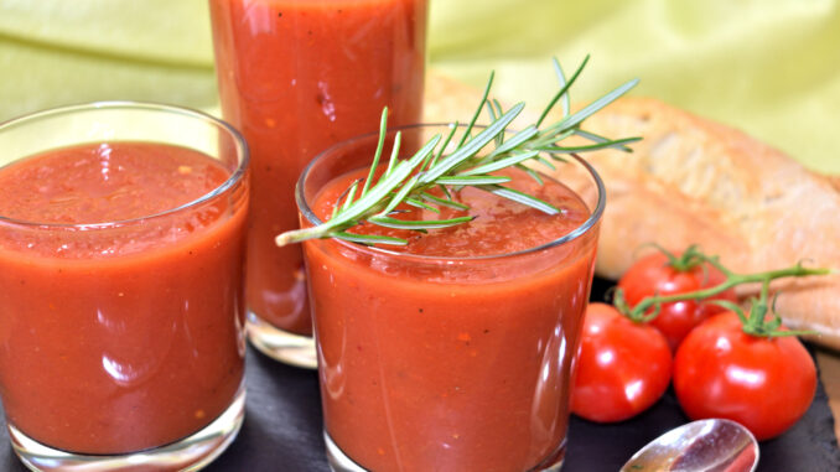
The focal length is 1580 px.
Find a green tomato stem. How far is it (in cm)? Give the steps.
Position in the image: (717, 288)
Endpoints: (631, 310), (829, 270)
Span in pixels = √((829 − 631)² + (310 − 270)²) = 202 px
Physical span ≈ 5.9 cm
Distance from the camera = focal length × physical span ÷ span in pixels = 1580 × 5.9 ÷ 202 = 46.1 cm
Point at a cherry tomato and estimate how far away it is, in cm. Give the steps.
Position in the image: (743, 377)
Endpoints: (675, 357), (813, 397)
Span in pixels = √((813 − 675)² + (397 − 357)²) = 144 px
Physical span ≈ 4.0 cm
Distance from the camera = focal length × physical span ÷ span in pixels = 1580 × 4.0 ÷ 144 = 43.9 cm
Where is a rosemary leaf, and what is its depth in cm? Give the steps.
Position in the image: (418, 223)
Endpoints: (371, 222), (475, 218)
Span in pixels = √((475 − 371)² + (222 − 218)²) = 104 px
Physical span ≈ 2.4 cm
Distance from the camera = focal length × physical span ÷ span in pixels = 1580 × 2.4 ÷ 104 = 36.5 cm
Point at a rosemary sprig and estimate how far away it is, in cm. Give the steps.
Position in the image: (463, 167)
Endpoints: (278, 242), (637, 81)
Span in pixels = √((637 − 278)² + (242 − 81)²) = 393 px
Physical span ≈ 9.6 cm
Distance from the camera = focal length × physical span ÷ span in pixels = 1580 × 9.6 ÷ 393 = 38.6 cm
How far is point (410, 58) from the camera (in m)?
0.439
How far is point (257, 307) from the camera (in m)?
0.479
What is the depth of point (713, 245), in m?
0.513
